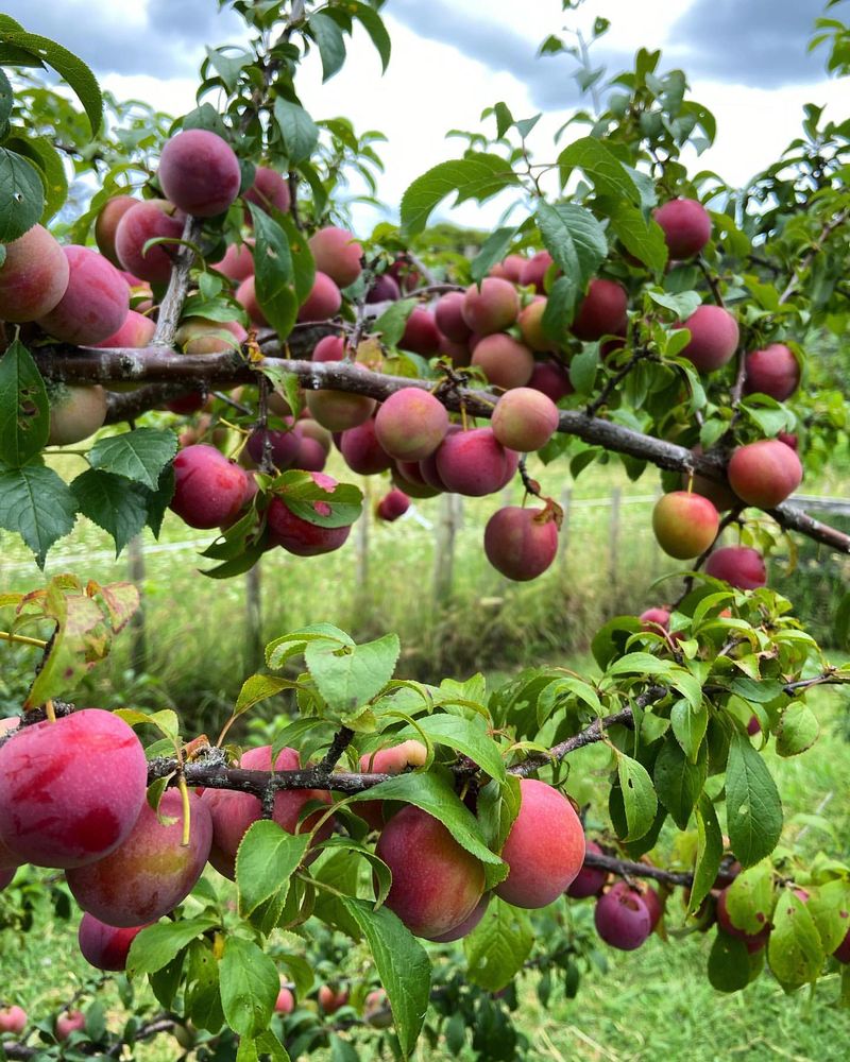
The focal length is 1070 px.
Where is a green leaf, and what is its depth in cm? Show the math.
Location: (396, 966)
Edge pixels: (364, 901), (415, 1043)
Size in the image = sqrt((415 - 364)^2 + (1043 - 901)^2) = 151 px
Real size: about 4.5 cm
Distance = focal length * real size / size in the image = 1070 * 4.5 / 151 = 31.9 cm
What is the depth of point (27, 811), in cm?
30.4
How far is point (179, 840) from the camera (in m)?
0.339
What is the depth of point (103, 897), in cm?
33.8
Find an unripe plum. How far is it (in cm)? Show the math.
Location: (147, 866)
Edge pixels: (90, 913), (208, 810)
Size in the image = sqrt((208 - 90)^2 + (913 - 810)^2) = 157 px
Real size: about 4.9 cm
Distance = focal length * real size / size in the image = 1070 * 4.9 / 157 = 33.4 cm
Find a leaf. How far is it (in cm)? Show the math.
Location: (437, 807)
Edge pixels: (390, 778), (500, 859)
Size in the image = sqrt((500 - 390)^2 + (859 - 778)^2) = 137 px
Real size: about 4.2 cm
Distance = focal length * real size / size in the image = 1070 * 4.2 / 137 = 32.8 cm
